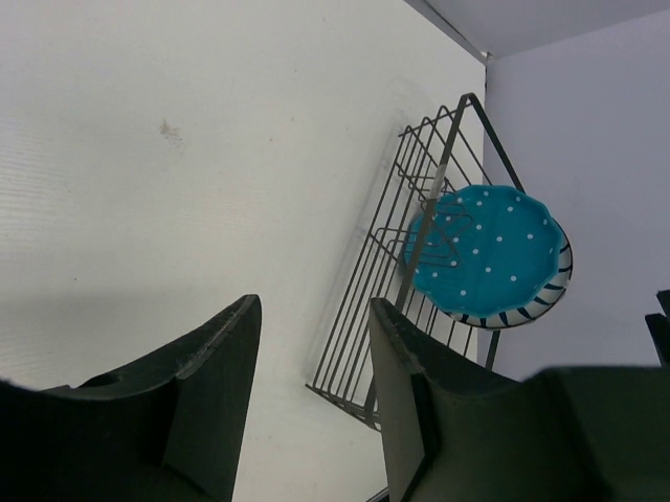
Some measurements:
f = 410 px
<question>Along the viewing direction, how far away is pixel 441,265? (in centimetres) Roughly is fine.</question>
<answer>Its depth is about 57 centimetres.</answer>
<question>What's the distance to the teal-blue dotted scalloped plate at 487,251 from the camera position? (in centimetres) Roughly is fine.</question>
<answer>That's 55 centimetres.</answer>
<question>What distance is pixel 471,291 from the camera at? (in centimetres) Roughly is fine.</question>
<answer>About 54 centimetres from the camera.</answer>
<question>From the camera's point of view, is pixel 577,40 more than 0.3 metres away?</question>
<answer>Yes.</answer>
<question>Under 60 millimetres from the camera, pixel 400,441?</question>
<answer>No.</answer>
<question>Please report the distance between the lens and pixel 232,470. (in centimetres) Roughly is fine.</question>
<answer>11 centimetres from the camera.</answer>
